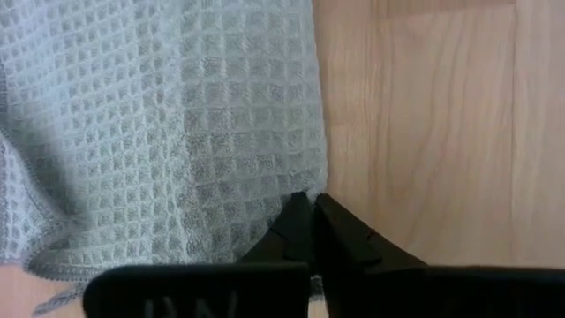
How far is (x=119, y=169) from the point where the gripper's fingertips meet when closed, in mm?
77

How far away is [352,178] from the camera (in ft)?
0.306

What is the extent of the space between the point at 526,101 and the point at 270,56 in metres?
0.076

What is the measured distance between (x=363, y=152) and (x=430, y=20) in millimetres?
44

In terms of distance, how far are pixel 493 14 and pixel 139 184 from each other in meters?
0.129

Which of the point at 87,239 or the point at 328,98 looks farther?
the point at 87,239

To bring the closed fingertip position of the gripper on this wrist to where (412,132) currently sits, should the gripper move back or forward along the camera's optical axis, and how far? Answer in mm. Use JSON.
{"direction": "back", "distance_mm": 22}

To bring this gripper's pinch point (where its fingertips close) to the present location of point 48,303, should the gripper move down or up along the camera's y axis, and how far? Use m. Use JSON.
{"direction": "down", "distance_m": 0.045}

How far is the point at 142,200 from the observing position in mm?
109

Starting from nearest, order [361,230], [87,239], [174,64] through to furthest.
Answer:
[361,230] → [174,64] → [87,239]

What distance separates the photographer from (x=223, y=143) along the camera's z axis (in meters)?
0.095

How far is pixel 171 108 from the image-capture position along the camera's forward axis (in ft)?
0.322

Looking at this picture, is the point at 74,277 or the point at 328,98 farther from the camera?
the point at 74,277

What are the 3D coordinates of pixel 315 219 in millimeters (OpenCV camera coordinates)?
(9, 18, 88)

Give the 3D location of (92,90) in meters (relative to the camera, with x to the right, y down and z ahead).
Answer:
(-0.078, -0.029, 0.115)

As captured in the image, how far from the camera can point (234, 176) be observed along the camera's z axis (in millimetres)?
96

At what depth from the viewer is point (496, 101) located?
0.081 meters

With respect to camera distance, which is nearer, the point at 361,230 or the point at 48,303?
the point at 361,230

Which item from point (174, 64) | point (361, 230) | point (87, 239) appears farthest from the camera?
point (87, 239)

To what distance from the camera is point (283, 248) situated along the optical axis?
0.064 metres

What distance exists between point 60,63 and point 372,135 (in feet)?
0.429

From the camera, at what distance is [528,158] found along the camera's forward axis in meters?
0.080

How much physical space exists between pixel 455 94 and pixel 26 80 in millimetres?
174

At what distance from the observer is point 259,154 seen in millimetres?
96

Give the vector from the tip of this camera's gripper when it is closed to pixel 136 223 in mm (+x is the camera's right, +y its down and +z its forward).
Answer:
(-68, 5, 1)

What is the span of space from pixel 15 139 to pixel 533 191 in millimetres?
201

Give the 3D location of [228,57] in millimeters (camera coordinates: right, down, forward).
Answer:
(-19, -34, 94)
